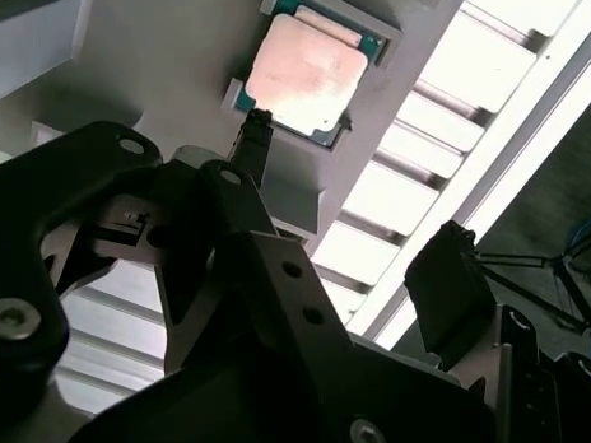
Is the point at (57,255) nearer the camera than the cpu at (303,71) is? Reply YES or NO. YES.
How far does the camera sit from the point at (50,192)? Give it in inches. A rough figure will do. 3 in.
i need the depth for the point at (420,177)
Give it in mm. 262 mm.
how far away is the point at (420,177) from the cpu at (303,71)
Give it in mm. 89 mm.
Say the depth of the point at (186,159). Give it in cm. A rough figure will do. 12 cm.
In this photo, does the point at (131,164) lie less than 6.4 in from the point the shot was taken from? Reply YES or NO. YES.
